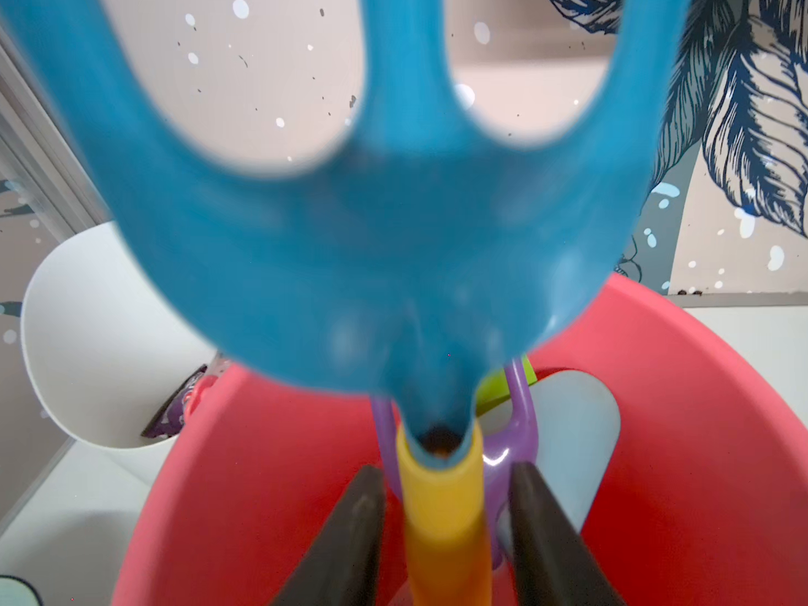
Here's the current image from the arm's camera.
The lateral correction needed for the pink bucket located at x=727, y=431 is to the right.
Along where the gripper points, the separation between its tips and the pink bucket located at x=727, y=431 is 29 millimetres.
